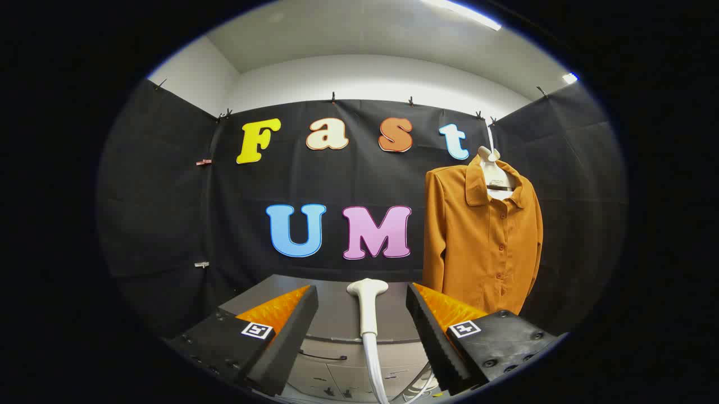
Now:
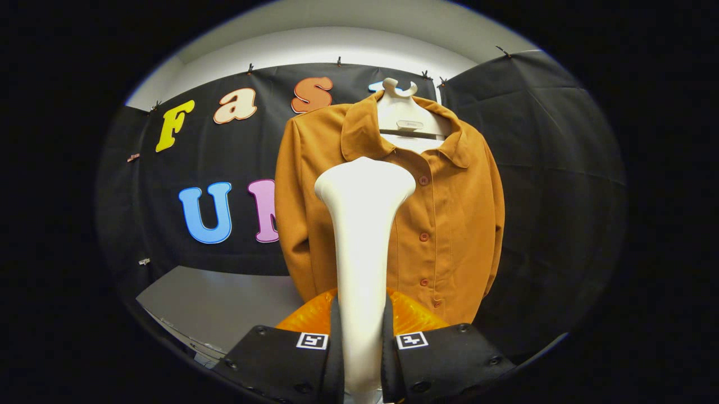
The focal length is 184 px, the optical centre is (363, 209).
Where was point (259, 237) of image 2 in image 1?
[347, 254]
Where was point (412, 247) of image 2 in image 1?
[495, 253]
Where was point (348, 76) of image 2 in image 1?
[422, 118]
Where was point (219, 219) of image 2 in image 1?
[309, 236]
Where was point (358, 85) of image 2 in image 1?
[431, 127]
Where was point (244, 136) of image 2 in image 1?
[337, 164]
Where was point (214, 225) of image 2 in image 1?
[303, 241]
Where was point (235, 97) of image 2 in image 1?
[325, 126]
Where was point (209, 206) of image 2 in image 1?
[300, 223]
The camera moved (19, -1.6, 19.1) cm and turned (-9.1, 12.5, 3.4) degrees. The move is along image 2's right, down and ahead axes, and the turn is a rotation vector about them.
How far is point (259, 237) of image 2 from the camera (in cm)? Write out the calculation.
In image 1: (347, 254)
Lens distortion: too large to triangulate
Depth by eye ≈ 71.5 cm
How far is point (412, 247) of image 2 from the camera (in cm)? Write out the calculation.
In image 1: (495, 253)
Lens distortion: too large to triangulate
Depth by eye ≈ 28.0 cm
